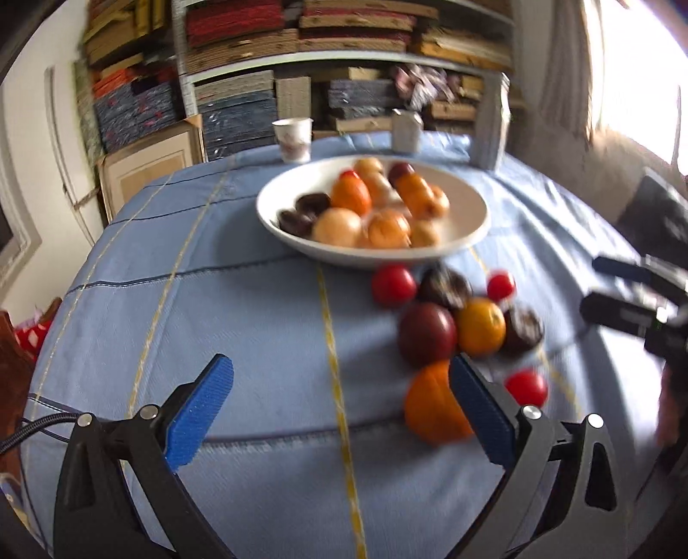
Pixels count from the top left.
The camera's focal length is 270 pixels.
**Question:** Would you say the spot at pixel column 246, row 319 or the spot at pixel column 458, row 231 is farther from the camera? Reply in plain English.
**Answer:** Comparing the spot at pixel column 246, row 319 with the spot at pixel column 458, row 231, the object at greater depth is the spot at pixel column 458, row 231.

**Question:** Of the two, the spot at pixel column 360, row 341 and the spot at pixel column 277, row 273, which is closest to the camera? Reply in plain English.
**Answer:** Of the spot at pixel column 360, row 341 and the spot at pixel column 277, row 273, the lower depth value goes to the spot at pixel column 360, row 341.

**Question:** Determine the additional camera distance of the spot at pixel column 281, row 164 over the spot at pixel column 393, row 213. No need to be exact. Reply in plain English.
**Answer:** The front-to-back separation from the spot at pixel column 393, row 213 back to the spot at pixel column 281, row 164 is 241 millimetres.

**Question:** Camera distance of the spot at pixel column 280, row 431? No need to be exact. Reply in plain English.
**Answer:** The distance from the camera to the spot at pixel column 280, row 431 is 136 millimetres.

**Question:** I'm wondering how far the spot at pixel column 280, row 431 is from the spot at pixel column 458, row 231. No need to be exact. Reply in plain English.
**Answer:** The 3D distance between the spot at pixel column 458, row 231 and the spot at pixel column 280, row 431 comes to 243 millimetres.

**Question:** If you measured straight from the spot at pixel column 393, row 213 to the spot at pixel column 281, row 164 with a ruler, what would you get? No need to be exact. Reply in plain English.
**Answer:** A straight line from the spot at pixel column 393, row 213 to the spot at pixel column 281, row 164 would be 335 millimetres long.

